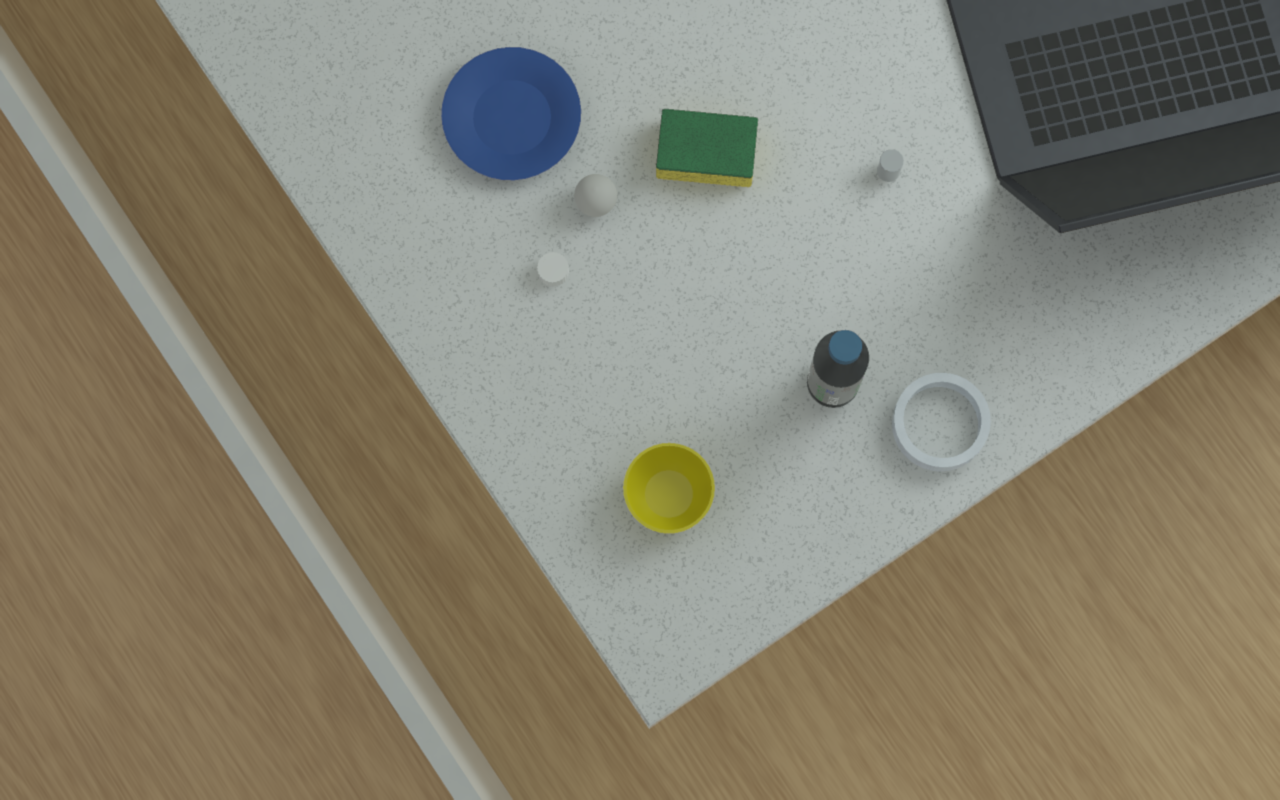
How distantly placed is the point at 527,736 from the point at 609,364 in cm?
89.4

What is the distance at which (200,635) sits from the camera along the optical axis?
10.278 ft

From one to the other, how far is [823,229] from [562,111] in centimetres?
28.8

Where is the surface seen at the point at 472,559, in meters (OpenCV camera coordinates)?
(-0.222, 0.211, 3.152)

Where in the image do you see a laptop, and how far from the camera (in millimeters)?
(1124, 101), 2394 millimeters

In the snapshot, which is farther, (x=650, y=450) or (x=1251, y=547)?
(x=1251, y=547)

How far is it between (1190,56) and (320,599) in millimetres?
1369

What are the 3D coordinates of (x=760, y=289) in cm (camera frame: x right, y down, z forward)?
(12.0, -11.0, 236.9)

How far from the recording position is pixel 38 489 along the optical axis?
317.4cm

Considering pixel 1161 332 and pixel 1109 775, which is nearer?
pixel 1161 332

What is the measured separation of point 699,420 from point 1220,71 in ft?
2.09

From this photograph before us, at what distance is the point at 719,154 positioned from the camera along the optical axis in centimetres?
235.9

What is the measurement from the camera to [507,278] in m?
2.37

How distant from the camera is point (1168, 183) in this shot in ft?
7.31

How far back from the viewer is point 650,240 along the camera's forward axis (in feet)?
7.81

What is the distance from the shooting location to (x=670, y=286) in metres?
2.37

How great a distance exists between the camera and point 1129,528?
3156mm
